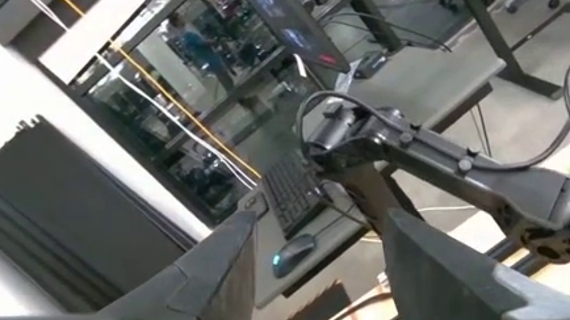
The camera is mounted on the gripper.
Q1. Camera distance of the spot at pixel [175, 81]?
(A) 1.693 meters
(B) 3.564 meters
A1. B

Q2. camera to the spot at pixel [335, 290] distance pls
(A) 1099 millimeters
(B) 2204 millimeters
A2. B

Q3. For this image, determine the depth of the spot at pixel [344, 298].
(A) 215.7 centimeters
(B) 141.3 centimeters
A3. A

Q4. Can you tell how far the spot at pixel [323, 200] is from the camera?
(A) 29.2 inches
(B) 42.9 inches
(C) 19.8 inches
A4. B

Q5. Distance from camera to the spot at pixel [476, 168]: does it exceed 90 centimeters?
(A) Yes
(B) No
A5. B

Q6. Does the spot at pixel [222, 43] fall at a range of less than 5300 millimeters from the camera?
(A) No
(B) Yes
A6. B

